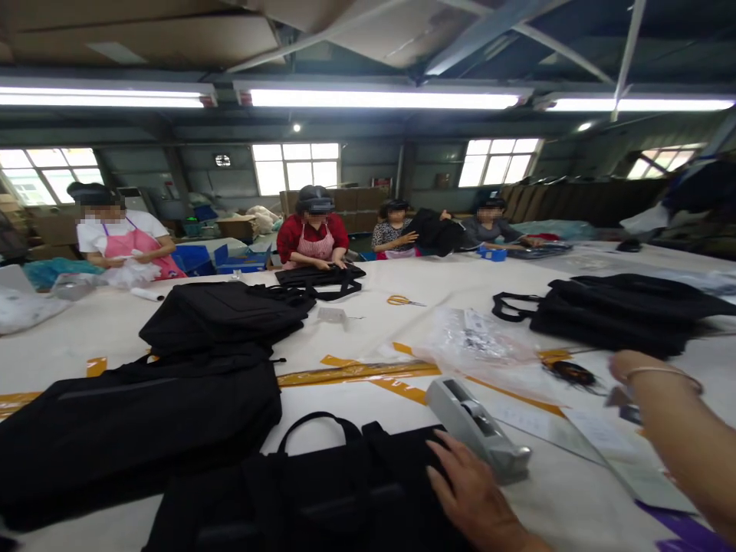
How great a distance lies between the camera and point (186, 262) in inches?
94.37

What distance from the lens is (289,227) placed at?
1.391 metres

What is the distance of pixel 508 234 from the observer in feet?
8.533

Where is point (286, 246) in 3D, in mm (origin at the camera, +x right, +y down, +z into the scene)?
(-508, -246, 1400)

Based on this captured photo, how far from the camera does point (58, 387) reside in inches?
17.96

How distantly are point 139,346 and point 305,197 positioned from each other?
114.9 cm

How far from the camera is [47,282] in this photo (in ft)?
7.653

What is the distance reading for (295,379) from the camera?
67.5 cm

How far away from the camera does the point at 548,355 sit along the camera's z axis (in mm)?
945

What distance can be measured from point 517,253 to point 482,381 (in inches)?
70.08

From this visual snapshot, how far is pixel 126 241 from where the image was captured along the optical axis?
47.15 inches

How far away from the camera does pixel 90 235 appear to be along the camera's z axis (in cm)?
117.3

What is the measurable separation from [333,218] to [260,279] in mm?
688

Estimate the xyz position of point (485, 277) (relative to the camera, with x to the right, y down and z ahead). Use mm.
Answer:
(694, 10, 1668)

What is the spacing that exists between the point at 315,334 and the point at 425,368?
0.400 metres

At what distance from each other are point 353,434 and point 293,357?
1.106ft

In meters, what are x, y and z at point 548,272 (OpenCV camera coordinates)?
(1.149, -0.031, 1.874)
